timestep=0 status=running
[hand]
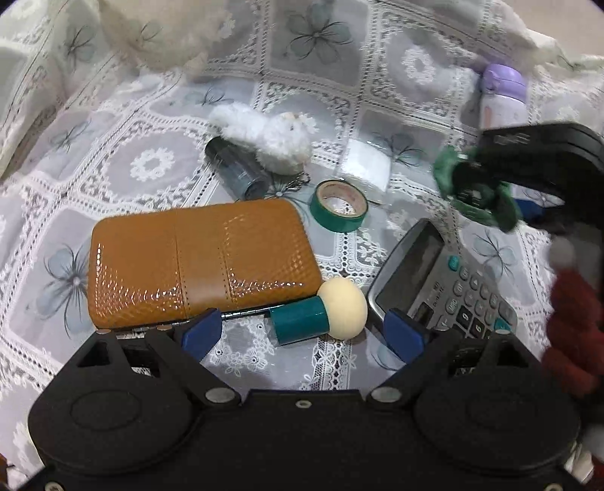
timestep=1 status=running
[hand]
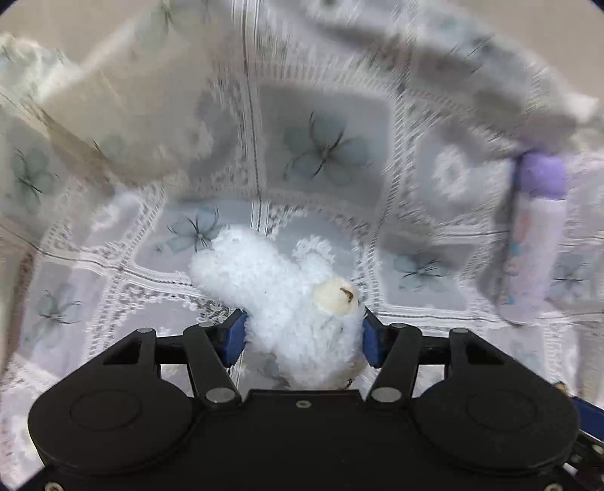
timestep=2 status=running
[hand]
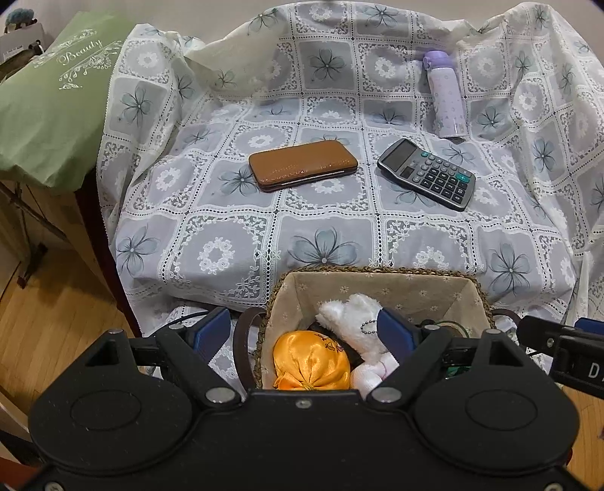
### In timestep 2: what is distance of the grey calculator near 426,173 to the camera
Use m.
That's 0.374 metres.

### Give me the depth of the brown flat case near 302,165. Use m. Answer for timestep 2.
It's about 0.374 metres away.

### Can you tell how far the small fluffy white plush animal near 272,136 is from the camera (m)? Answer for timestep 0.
Looks like 0.214 metres.

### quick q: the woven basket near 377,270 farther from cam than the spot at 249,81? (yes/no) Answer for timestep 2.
No

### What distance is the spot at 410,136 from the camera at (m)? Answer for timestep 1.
Depth: 0.207 metres.

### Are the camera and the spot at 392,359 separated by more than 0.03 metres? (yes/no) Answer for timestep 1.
Yes

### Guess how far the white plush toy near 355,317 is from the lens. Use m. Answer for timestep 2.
Around 0.228 metres.

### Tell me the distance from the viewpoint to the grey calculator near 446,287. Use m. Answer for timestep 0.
0.197 metres, roughly.

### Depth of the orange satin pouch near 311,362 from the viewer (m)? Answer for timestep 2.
I'd say 0.218 metres.

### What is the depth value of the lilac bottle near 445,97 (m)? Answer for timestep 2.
I'd say 0.440 metres.

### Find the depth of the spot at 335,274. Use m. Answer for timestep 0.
Estimated at 0.198 metres.

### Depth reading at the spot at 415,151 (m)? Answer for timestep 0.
It's about 0.314 metres away.

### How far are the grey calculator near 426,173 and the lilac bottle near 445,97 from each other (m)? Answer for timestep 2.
Roughly 0.216 metres in a straight line.

